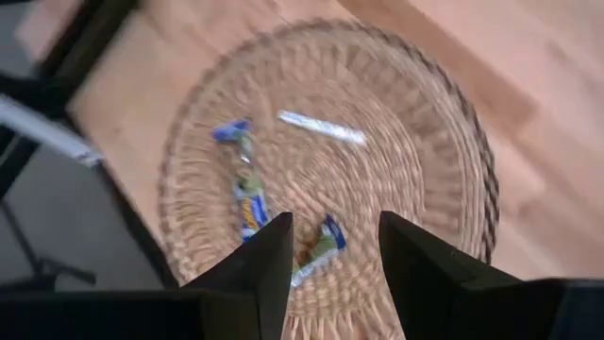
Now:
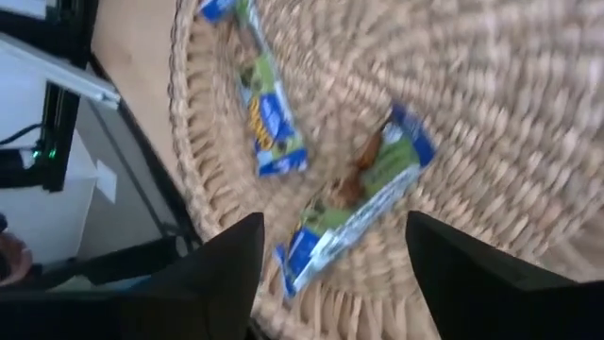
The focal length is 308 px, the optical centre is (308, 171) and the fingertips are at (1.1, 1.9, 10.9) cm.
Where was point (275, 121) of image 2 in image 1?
[258, 212]
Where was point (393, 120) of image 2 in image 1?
[325, 222]
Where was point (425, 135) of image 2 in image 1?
[341, 231]
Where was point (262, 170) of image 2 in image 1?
[246, 239]
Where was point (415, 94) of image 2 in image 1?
[337, 211]
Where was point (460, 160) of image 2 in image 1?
[356, 246]
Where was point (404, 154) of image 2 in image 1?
[330, 242]
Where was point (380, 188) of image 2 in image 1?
[317, 257]
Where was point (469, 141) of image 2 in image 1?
[360, 238]
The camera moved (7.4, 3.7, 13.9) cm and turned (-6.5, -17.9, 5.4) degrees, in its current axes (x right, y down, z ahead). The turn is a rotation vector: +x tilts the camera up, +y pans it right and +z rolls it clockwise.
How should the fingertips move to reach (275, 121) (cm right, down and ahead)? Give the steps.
In image 1: (258, 212)
Lens distortion: small
Corrected for the turn = (258, 212) rotated by (6.5, 17.9, -5.4) degrees = (357, 177)
Disparity in x = 357 - 275 = 82 px
Pixels from centre = 357 - 308 = 49 px
Depth = (focal length × move right - pixels from centre × move ahead) / disparity = (308 × 7.4 - 49 × 13.9) / 82 = (2279.2 - 681.1) / 82 = 1598.1 / 82 = 19.5 cm
Right of the camera = (x - centre x) × depth / focal length = (275 - 308) × 19.5 / 308 = -2.1 cm
Down from the camera = (y - centre y) × depth / focal length = (121 - 171) × 19.5 / 308 = -3.2 cm
Offset = (right, down, depth) - fingertips = (-2.1, -3.2, 19.5) - (1.1, 1.9, 10.9) = (-3.2, -5.1, 8.6) cm
Would the fingertips close on that exact spot? no
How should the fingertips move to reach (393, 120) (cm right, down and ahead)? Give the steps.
In image 1: (325, 222)
Lens distortion: small
Corrected for the turn = (325, 222) rotated by (6.5, 17.9, -5.4) degrees = (429, 182)
Disparity in y = 182 - 120 = 62 px
Pixels from centre = 182 - 171 = 11 px
Depth = (focal length × move down - pixels from centre × move ahead) / disparity = (308 × 3.7 - 11 × 13.9) / 62 = (1139.6 - 152.9) / 62 = 986.7 / 62 = 15.9 cm
Right of the camera = (x - centre x) × depth / focal length = (393 - 308) × 15.9 / 308 = 4.4 cm
Down from the camera = (y - centre y) × depth / focal length = (120 - 171) × 15.9 / 308 = -2.6 cm
Offset = (right, down, depth) - fingertips = (4.4, -2.6, 15.9) - (1.1, 1.9, 10.9) = (3.3, -4.5, 5.0) cm
Would the fingertips close on that exact spot? no
